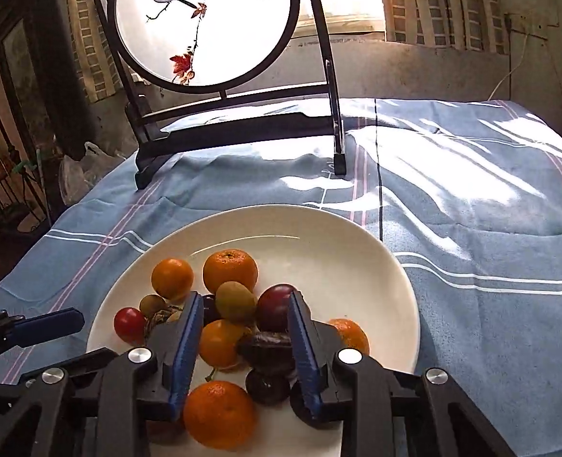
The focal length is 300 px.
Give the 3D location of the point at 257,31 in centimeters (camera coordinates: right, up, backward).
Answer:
(-2.7, 28.7, -36.4)

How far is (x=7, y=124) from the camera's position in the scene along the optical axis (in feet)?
4.13

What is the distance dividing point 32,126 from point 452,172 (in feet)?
6.50

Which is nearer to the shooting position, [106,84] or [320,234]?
[320,234]

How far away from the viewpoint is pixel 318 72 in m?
1.01

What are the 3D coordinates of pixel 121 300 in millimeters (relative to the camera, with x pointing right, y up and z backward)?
(-146, -68, -242)

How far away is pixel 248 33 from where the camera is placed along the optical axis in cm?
36.6

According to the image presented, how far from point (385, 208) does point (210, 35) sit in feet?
1.14

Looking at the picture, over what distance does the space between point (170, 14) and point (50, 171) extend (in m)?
1.60

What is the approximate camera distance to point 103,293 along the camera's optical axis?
26.8cm

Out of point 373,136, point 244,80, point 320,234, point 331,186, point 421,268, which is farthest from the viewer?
point 373,136

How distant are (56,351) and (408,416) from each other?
0.32 metres

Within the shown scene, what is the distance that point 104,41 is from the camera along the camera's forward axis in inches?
34.95

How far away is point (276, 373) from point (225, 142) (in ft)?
1.30

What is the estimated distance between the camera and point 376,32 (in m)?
0.85

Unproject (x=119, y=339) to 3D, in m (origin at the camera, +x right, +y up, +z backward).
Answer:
(-0.139, -0.099, -0.219)

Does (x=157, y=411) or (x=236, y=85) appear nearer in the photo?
(x=157, y=411)

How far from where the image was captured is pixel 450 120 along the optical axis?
0.48 m

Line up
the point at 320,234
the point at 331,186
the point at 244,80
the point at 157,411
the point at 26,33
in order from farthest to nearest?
the point at 26,33 → the point at 244,80 → the point at 331,186 → the point at 320,234 → the point at 157,411

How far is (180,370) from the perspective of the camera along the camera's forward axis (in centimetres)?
7.4

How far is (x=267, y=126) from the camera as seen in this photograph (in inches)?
17.81

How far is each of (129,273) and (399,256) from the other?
9.92 inches

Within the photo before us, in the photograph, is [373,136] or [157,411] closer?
[157,411]
